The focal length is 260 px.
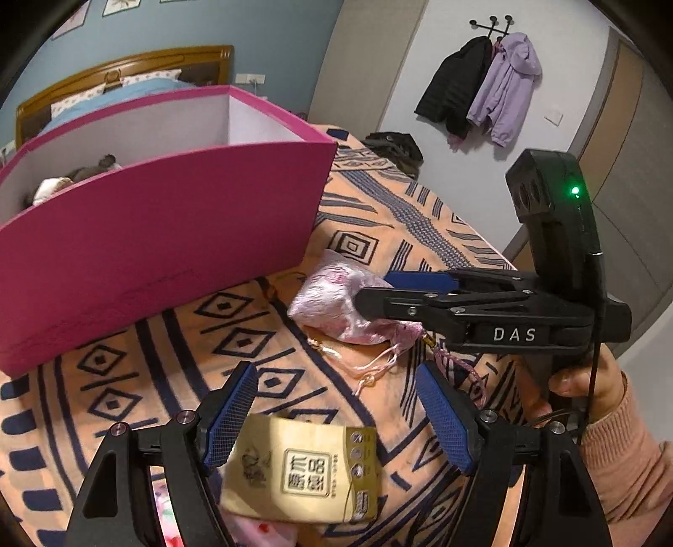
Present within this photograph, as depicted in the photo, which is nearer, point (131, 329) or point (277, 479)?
point (277, 479)

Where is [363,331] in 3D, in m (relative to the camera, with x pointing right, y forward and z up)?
(0.016, 0.167, -0.022)

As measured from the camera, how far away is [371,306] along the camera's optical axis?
0.513 feet

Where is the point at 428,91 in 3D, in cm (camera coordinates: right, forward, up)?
(52.0, 108.2, 118.9)

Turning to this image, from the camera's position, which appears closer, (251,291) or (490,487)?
(490,487)

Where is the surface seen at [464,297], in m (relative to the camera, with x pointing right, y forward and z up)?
(0.068, 0.128, 0.000)

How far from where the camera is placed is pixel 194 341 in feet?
0.48

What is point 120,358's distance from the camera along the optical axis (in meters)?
0.12

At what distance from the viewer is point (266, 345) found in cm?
16.0

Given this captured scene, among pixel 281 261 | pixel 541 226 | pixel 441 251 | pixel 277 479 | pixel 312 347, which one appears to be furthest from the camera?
pixel 441 251

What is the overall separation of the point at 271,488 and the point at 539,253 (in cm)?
21.0

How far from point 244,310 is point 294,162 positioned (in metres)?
0.10

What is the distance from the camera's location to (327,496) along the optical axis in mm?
93

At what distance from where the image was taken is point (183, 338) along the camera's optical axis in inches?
5.67

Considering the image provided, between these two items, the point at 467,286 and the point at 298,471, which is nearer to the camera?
the point at 298,471

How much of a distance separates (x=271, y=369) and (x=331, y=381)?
38mm

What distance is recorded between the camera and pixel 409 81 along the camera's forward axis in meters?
1.18

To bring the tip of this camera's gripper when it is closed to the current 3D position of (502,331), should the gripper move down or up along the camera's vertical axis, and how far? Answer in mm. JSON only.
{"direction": "up", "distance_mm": 18}

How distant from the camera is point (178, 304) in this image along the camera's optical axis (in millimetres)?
155

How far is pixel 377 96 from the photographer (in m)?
1.39

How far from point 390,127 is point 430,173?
1.468 feet

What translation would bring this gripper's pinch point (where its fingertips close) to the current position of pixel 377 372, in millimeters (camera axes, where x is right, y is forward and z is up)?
(27, 41, -17)

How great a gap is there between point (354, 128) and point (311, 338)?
6.528 feet

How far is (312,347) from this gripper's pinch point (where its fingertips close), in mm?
42

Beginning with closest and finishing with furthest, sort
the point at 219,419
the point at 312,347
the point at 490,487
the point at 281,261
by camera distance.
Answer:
1. the point at 490,487
2. the point at 219,419
3. the point at 312,347
4. the point at 281,261

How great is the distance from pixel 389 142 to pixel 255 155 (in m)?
1.47

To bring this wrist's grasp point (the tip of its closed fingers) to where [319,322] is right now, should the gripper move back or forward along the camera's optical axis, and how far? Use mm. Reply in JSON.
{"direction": "forward", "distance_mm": 32}
